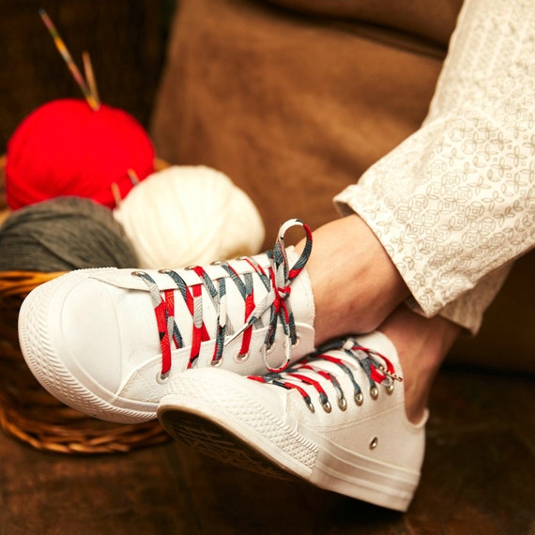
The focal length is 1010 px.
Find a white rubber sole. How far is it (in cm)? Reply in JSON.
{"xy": [283, 451], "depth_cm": 70.6}
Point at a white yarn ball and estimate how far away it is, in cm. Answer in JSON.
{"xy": [189, 218], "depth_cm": 94.8}
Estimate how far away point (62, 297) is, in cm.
70.3
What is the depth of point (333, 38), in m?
1.05
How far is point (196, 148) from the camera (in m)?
1.14
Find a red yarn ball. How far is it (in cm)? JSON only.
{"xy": [75, 153], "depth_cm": 99.7}
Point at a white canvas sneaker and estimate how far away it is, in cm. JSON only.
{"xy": [165, 327], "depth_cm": 73.5}
